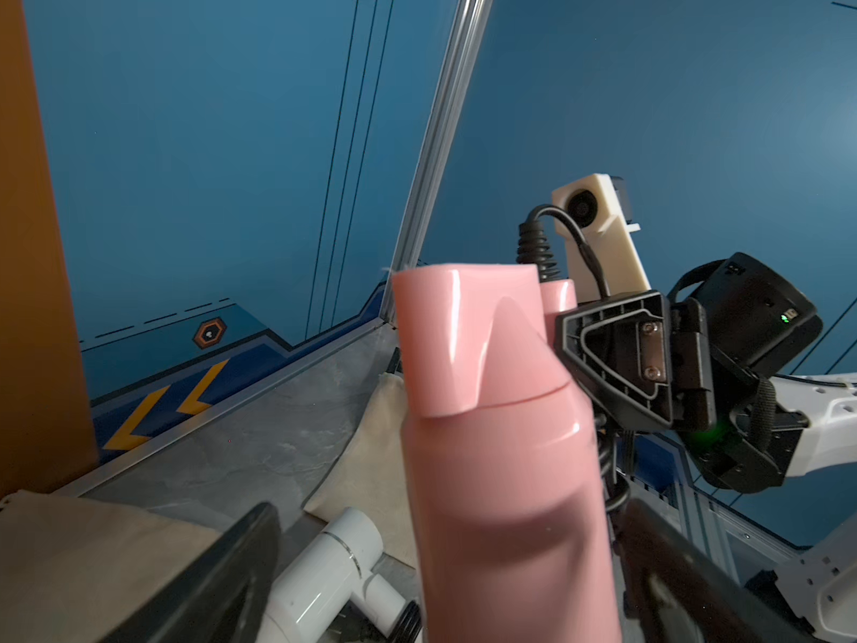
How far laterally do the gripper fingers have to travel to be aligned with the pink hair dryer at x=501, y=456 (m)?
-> 0.013 meters to the right
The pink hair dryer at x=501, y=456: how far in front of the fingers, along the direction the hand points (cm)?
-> 0.6 centimeters
